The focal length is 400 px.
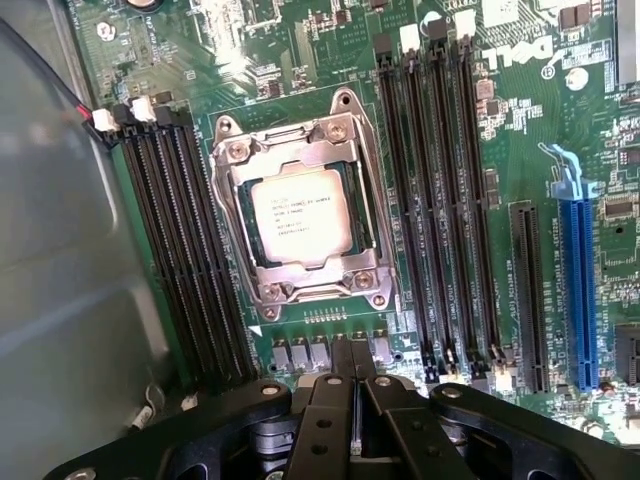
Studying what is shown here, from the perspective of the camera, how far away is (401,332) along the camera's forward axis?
0.645 feet

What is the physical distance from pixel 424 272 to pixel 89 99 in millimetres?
182

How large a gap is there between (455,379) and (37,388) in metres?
0.174

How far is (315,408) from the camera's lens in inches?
3.64

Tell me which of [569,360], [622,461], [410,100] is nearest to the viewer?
[622,461]

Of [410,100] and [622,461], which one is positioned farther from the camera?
[410,100]

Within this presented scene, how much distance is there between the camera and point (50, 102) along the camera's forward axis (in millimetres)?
168

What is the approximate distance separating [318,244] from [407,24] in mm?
101

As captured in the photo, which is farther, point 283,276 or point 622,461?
point 283,276

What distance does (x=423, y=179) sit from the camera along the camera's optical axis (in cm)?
17.4

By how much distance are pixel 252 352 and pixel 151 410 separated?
59mm

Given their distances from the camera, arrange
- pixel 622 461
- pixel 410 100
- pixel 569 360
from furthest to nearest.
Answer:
pixel 569 360 > pixel 410 100 > pixel 622 461

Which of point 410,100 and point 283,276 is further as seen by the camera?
point 283,276

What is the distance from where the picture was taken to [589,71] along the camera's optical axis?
15.6 centimetres

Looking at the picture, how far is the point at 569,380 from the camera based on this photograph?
190 millimetres

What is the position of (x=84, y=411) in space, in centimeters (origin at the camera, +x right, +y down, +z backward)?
(-10.0, 7.1, -16.6)

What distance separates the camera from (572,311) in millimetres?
177

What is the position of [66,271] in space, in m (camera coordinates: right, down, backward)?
(-0.107, 0.011, -0.164)

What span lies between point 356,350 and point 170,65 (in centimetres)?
15.2

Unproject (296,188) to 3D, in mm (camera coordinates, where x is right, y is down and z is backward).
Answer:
(-10, -25, -179)

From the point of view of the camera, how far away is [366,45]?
167 millimetres

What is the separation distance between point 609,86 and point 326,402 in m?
0.165

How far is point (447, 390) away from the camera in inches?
4.12
